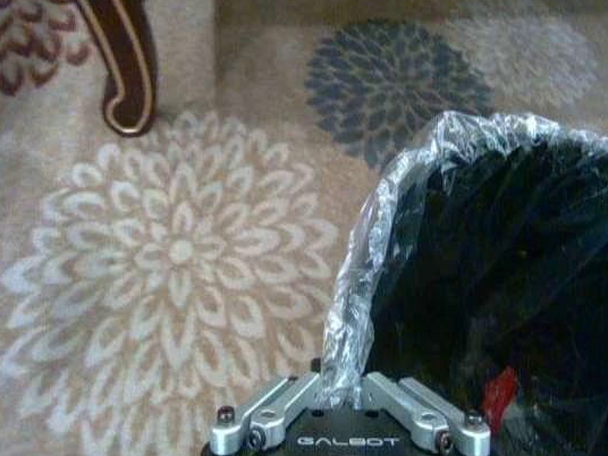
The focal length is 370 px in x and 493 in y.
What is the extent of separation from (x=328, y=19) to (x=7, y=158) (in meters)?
0.612

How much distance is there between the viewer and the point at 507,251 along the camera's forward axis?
23.1 cm

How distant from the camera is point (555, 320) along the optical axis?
236 mm

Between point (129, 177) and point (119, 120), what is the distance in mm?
76

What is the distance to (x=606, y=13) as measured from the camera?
88.4cm

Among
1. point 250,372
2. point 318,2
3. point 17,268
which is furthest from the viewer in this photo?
point 318,2

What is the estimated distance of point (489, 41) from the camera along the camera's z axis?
80.2cm

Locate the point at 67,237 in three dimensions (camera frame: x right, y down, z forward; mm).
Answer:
(-332, 10, 524)

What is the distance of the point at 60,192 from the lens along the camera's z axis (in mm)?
560

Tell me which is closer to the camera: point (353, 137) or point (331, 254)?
point (331, 254)

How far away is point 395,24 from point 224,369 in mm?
659

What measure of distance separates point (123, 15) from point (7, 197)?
26.8cm

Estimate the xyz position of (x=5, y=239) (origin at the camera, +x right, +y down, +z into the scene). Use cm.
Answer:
(-41.3, 1.3, 51.8)

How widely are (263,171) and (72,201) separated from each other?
0.932ft

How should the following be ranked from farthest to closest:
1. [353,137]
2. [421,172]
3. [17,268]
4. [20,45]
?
[20,45] → [353,137] → [17,268] → [421,172]

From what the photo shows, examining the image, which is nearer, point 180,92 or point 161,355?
point 161,355

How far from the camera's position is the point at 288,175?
59.8 centimetres

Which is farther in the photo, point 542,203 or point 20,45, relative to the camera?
point 20,45

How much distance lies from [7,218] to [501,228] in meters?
0.627

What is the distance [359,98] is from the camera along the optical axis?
69.3 centimetres

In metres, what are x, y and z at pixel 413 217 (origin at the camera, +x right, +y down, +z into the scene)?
(0.060, -0.005, 0.201)

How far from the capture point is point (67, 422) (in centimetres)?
41.6

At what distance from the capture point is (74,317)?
47.3cm
